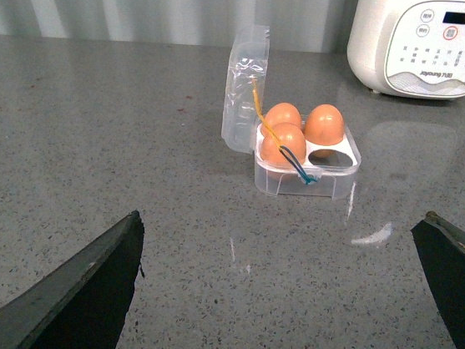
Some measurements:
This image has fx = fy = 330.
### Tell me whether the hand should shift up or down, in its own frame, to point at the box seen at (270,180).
Down.

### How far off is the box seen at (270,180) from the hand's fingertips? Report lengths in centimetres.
20.9 cm.

